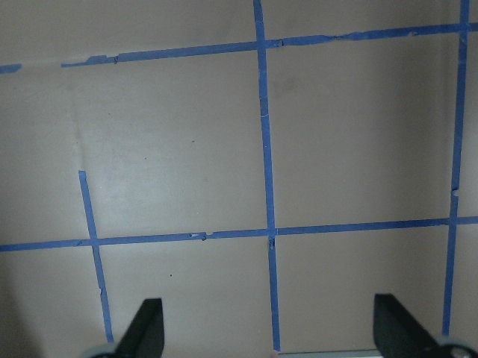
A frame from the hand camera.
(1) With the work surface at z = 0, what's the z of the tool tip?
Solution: The drop is 29.8 cm.
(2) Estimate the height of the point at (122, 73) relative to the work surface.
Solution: Its height is 0.0 cm.
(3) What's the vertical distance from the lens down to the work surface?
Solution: It's 44.1 cm up.
